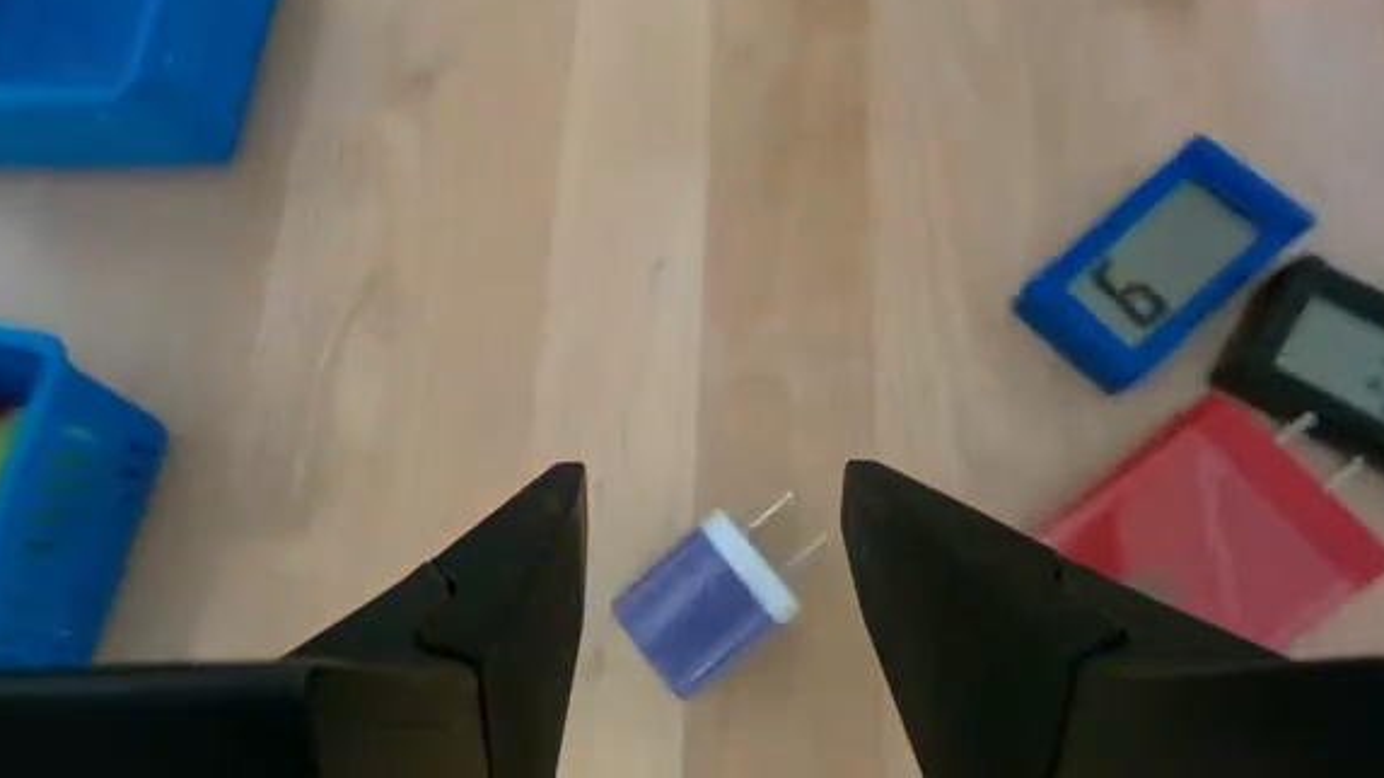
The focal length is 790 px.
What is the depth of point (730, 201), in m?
0.232
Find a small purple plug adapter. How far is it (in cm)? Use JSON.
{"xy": [704, 600], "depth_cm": 16.9}
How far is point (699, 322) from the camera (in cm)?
22.2
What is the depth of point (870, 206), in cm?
22.4
